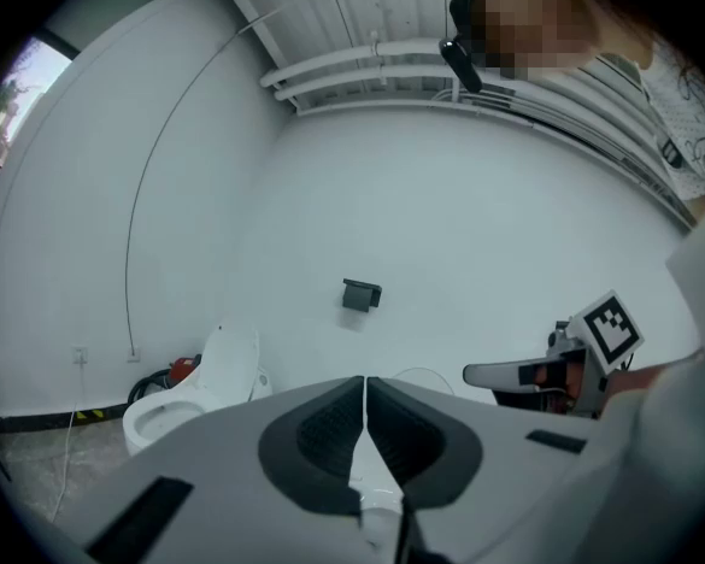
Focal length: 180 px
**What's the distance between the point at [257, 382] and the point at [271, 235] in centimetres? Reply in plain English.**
Measured in 3D, the distance from the point at [257, 382] to the point at [271, 235] is 91.6 centimetres.

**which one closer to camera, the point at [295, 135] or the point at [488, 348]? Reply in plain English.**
Of the two, the point at [295, 135] and the point at [488, 348], the one nearest the camera is the point at [488, 348].

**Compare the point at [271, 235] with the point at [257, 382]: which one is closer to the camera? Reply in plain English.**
Of the point at [271, 235] and the point at [257, 382], the camera is closer to the point at [257, 382].

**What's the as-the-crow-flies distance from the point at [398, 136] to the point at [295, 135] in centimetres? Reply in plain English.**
The real-world distance between the point at [398, 136] and the point at [295, 135] is approximately 92.8 centimetres.

